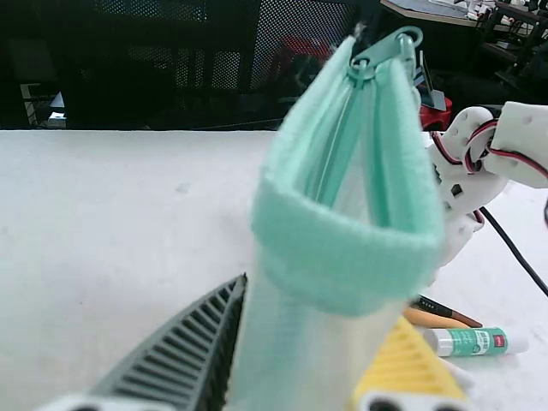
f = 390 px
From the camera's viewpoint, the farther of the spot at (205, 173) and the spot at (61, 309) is the spot at (205, 173).
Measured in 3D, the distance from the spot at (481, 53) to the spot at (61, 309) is 2139 mm.
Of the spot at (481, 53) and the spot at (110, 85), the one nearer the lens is the spot at (110, 85).
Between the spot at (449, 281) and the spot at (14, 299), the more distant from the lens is the spot at (449, 281).
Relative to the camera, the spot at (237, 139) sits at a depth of 514 mm.
